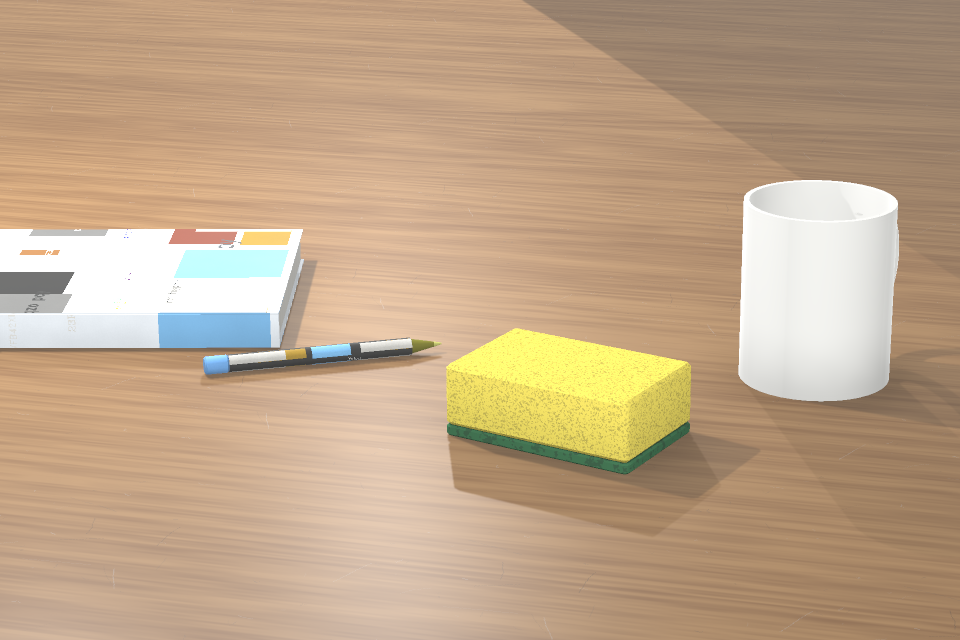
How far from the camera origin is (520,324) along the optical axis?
57.07 inches

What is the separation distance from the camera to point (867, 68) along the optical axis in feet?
6.86

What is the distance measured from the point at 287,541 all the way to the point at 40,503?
135mm

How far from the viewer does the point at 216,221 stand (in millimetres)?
1661

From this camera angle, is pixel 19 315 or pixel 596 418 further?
pixel 19 315

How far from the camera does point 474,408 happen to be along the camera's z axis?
126.4 centimetres

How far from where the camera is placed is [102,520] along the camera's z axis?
1.18 metres

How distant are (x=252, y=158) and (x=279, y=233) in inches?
10.73

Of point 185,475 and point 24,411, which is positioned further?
point 24,411

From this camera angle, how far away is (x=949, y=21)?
7.467 ft

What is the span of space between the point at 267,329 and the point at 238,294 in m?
0.04

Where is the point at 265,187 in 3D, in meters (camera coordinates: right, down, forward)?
(-0.156, -0.096, 1.742)

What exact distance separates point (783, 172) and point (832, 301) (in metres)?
0.48

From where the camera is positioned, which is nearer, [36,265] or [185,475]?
[185,475]

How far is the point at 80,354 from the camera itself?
4.605 ft

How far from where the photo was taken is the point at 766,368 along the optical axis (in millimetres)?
1331

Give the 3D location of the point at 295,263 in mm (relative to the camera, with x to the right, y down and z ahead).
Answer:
(-118, -36, 1535)
